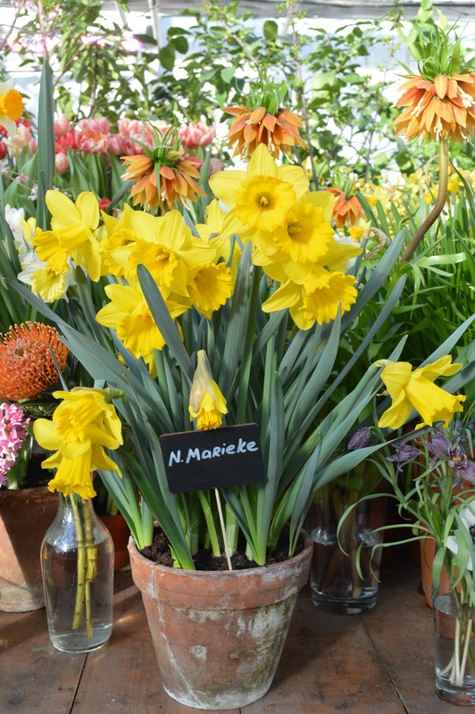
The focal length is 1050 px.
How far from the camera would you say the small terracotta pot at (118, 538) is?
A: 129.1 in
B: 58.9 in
B: 58.9 in

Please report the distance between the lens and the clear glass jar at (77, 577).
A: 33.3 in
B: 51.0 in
B: 51.0 in

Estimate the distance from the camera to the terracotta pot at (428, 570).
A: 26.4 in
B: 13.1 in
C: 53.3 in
C: 53.3 in

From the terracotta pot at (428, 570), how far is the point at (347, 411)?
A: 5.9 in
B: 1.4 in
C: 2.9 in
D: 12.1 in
D: 12.1 in

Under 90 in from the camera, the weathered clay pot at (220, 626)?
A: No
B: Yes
B: Yes

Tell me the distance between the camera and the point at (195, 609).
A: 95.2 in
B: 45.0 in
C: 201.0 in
B: 45.0 in

